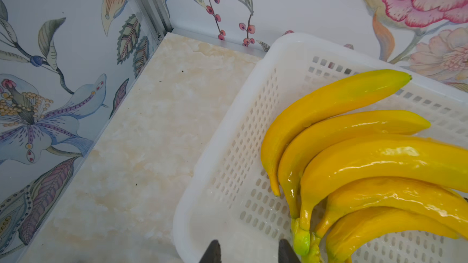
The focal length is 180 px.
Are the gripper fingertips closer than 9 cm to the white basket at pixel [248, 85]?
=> No.
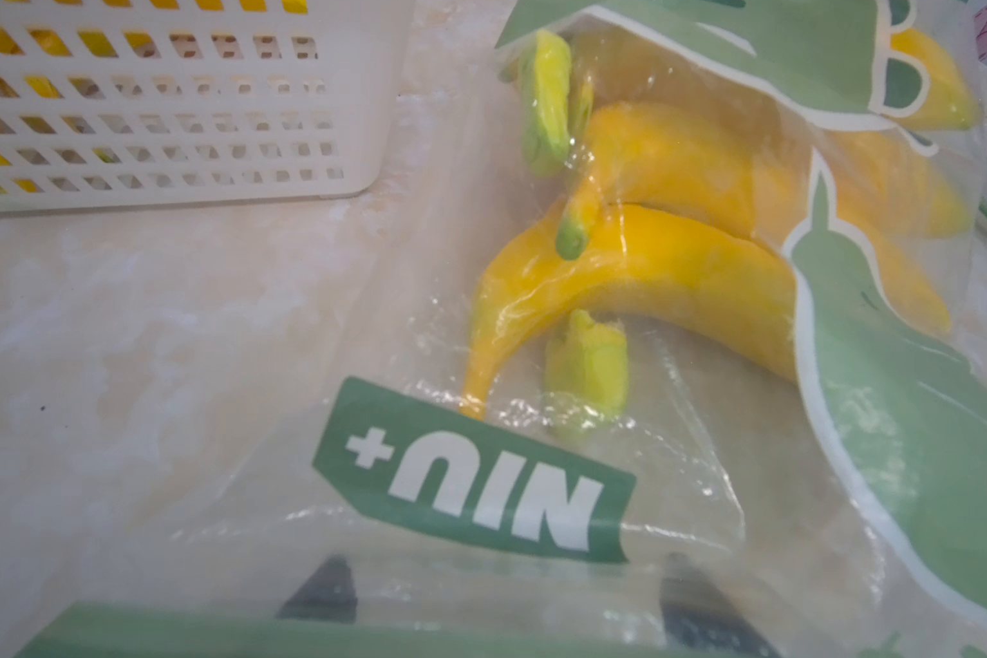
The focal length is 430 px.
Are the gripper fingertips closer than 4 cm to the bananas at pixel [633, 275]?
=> No.
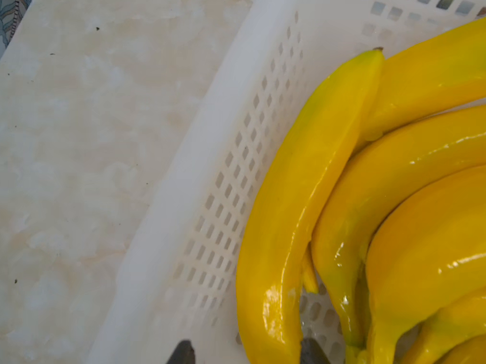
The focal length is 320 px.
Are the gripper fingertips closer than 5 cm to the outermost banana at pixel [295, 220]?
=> No.
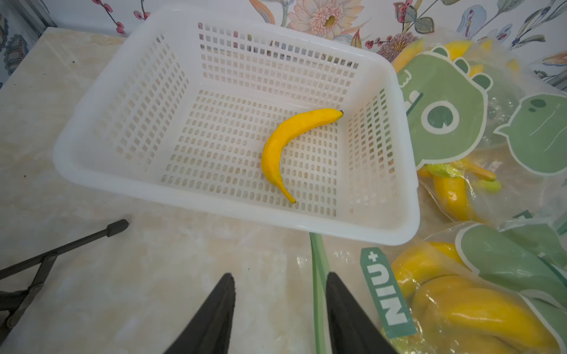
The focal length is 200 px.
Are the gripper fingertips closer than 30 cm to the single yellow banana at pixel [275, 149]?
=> Yes.
